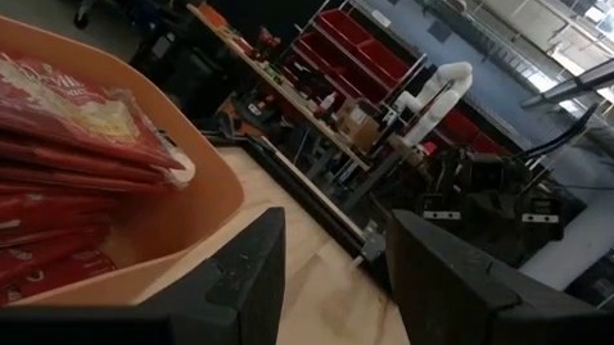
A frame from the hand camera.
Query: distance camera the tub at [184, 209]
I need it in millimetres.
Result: 346 millimetres
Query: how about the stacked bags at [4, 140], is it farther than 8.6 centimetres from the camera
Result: yes
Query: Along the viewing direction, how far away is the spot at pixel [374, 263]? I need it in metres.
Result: 0.764 metres
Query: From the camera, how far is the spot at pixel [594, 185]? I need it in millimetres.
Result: 4583 millimetres
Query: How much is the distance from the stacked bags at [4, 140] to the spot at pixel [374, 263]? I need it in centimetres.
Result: 65.2 centimetres
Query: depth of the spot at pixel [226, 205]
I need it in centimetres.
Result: 32.6 centimetres
